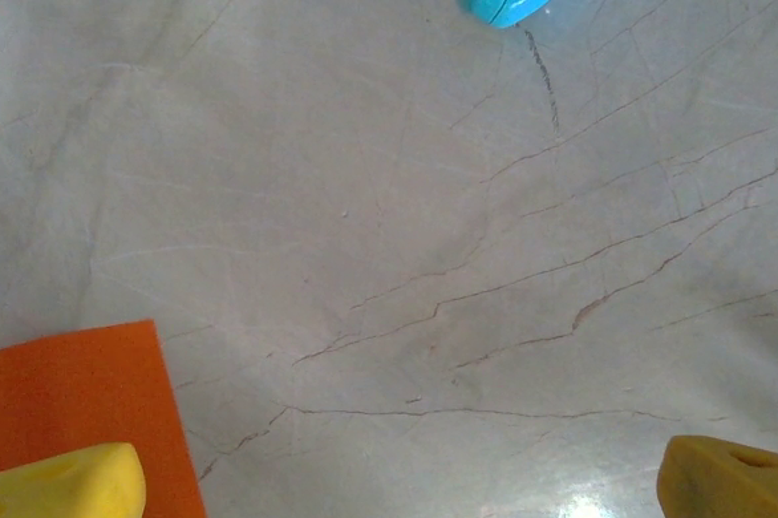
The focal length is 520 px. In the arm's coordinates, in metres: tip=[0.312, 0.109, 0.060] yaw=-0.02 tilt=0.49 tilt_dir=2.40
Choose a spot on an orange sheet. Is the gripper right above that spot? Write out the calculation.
Orange sheet: at (61, 393)
Spot straight below the gripper: (467, 379)
Error right in the image ~ -0.160 m
Error up in the image ~ -0.025 m
Image right, in the arm's axes = (cos(yaw), sin(yaw)) = (cos(-0.02), sin(-0.02)) = (1.000, -0.020)
Image up, in the arm's axes = (-sin(yaw), cos(yaw)) = (0.020, 1.000)
Move = error right * image right + error up * image up = -0.160 * (1.000, -0.020) + (-0.025) * (0.020, 1.000) = (-0.161, -0.022) m
Target = tip + move = (0.312, 0.109) + (-0.161, -0.022) = (0.151, 0.087) m
Distance to move = sqrt((-0.161)**2 + (-0.022)**2) = 0.162 m
Lined up (within 0.02 m)? 0.162 >= 0.02, so no
